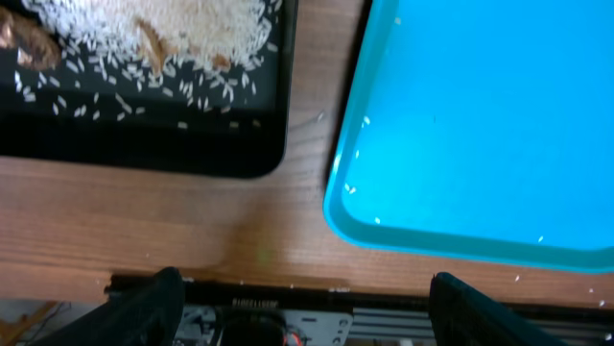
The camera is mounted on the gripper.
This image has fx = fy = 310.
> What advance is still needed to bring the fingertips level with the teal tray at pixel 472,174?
143 mm
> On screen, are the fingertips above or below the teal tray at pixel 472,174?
below
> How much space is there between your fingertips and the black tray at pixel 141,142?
174 mm
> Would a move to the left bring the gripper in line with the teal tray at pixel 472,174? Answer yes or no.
no
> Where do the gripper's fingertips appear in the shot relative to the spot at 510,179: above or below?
below
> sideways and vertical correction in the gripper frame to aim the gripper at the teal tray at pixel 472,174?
right 127 mm, down 33 mm
